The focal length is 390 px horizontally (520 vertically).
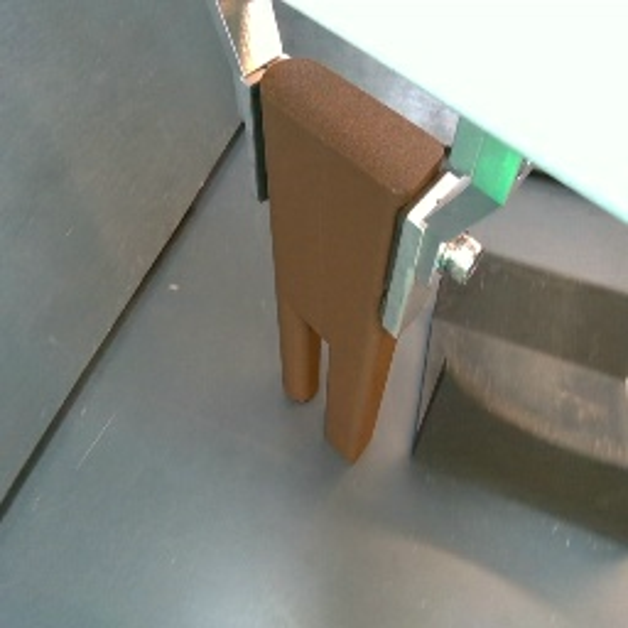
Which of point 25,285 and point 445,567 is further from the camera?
point 25,285

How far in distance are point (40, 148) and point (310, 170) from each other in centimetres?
21.5

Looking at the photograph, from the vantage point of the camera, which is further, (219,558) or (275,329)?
(275,329)

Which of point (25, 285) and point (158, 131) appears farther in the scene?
point (158, 131)

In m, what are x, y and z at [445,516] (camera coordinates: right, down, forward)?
(0.076, 0.082, 0.209)

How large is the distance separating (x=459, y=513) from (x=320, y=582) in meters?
0.081

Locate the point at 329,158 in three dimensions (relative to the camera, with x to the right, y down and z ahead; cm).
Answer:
(0.7, -3.7, 11.9)

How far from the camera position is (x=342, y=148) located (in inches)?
4.49

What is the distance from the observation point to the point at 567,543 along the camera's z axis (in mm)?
202

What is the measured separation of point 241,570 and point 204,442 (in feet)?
0.197

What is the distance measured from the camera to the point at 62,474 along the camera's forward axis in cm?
22.5

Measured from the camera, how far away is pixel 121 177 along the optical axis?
0.282 m

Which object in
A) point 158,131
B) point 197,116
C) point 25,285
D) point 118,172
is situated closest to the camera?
point 25,285

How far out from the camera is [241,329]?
0.886ft

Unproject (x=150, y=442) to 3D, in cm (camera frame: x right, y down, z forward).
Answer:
(-9.5, 5.8, 23.3)

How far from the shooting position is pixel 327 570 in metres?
0.198

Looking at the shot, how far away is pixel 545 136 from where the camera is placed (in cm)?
6.5

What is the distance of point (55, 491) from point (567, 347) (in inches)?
12.52

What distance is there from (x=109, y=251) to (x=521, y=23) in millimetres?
270

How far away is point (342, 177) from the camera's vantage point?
118 millimetres

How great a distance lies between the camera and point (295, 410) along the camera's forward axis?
0.788 ft

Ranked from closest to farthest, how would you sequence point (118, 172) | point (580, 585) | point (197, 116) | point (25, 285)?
point (580, 585) < point (25, 285) < point (118, 172) < point (197, 116)
